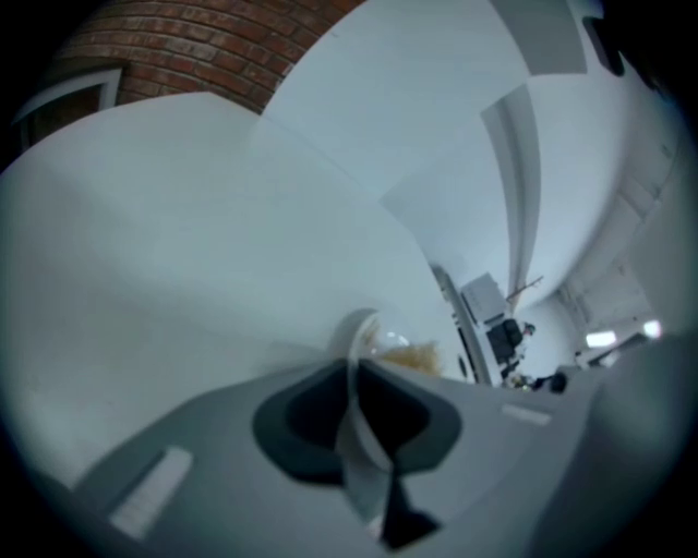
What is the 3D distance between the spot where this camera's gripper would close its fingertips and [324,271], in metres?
0.082

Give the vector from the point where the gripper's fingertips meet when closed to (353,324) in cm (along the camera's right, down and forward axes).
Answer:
(-0.4, -1.1, 3.8)

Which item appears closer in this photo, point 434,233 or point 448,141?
point 448,141

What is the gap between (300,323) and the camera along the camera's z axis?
0.110m

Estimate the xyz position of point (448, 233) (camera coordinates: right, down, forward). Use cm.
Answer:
(59.8, -27.3, 88.7)

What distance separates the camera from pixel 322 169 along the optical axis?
310 mm

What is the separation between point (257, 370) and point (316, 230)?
0.150m

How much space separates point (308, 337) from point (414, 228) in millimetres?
879

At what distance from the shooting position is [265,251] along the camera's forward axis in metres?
0.119

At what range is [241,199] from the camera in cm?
12.5

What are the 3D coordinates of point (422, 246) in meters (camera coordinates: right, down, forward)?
(0.454, -0.200, 0.965)

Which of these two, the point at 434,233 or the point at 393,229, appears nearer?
the point at 393,229

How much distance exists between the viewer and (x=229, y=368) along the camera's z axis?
6.6 cm

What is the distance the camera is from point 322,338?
0.382ft

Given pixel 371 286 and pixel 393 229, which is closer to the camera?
pixel 371 286

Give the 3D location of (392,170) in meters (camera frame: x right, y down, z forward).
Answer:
(0.123, -0.316, 0.420)

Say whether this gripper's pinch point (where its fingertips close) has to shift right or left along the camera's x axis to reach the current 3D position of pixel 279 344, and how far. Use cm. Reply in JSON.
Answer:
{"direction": "left", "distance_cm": 5.1}

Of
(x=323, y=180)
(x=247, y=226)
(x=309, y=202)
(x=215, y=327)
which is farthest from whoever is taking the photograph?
(x=323, y=180)

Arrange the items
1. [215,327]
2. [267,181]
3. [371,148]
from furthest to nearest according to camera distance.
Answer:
[371,148], [267,181], [215,327]

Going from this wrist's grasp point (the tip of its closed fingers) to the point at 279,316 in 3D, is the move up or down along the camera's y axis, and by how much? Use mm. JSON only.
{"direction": "up", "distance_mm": 28}

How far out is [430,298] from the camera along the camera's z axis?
35.4 centimetres

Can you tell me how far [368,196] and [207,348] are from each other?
0.491 metres

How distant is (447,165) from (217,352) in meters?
0.862

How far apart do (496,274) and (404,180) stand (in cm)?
160.5

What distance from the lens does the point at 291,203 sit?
6.93 inches

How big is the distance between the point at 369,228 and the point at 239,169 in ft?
0.750

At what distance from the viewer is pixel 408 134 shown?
1.105ft
